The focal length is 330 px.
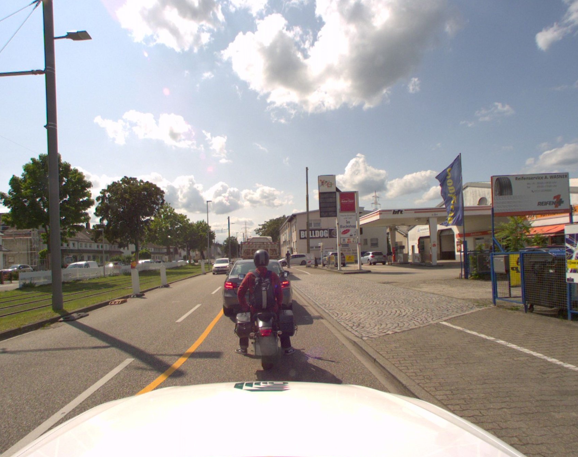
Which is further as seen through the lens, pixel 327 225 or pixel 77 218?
pixel 327 225

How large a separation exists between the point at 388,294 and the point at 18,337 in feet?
34.2

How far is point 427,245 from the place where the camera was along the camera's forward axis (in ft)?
102

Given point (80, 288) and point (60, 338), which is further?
point (80, 288)

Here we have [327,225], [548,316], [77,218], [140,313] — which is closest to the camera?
[548,316]

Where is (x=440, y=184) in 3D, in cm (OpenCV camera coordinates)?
(778, -219, 1840)

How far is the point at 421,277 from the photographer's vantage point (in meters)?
18.5

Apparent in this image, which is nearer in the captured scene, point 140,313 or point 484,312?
point 484,312

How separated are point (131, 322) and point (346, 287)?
896cm

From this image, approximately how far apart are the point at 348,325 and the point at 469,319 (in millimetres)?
2485

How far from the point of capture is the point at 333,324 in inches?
292

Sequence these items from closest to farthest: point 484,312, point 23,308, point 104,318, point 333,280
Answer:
1. point 484,312
2. point 104,318
3. point 23,308
4. point 333,280

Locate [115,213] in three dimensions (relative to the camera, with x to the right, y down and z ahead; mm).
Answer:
(-20927, -1721, 38116)

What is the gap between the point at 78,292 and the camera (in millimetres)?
16758

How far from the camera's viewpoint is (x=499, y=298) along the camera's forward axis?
9957mm

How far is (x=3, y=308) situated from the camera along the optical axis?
35.9ft

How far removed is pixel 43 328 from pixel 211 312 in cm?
419

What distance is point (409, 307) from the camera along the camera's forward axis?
8767mm

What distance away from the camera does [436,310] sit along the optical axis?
8.21 meters

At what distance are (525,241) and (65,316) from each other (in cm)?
1961

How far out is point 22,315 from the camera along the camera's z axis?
9022mm

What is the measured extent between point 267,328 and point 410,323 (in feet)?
12.7

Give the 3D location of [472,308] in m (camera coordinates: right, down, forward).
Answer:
(4.38, 1.93, 8.40)
